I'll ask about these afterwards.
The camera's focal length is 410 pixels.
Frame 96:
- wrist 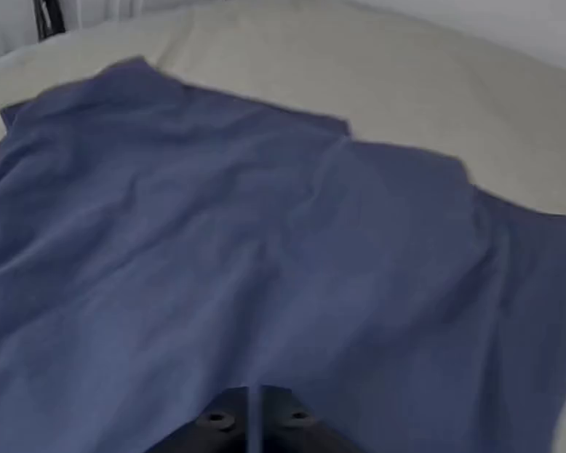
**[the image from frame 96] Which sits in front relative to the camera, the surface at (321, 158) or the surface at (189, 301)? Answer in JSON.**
{"estimate": "surface at (189, 301)"}

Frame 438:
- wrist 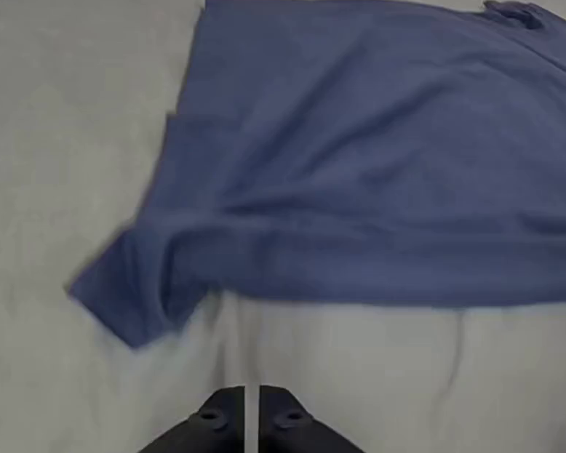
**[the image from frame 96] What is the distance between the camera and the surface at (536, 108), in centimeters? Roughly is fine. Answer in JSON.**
{"estimate_cm": 50}

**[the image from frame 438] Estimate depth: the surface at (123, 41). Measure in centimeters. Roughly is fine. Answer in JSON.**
{"estimate_cm": 41}

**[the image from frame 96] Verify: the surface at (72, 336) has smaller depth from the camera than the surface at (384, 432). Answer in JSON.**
{"estimate": false}

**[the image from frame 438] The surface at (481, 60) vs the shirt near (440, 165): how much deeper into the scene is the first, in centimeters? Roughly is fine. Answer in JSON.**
{"estimate_cm": 12}

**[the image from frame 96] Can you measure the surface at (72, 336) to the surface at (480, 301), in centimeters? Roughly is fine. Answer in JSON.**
{"estimate_cm": 21}

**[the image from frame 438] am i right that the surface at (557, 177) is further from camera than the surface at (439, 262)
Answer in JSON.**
{"estimate": true}

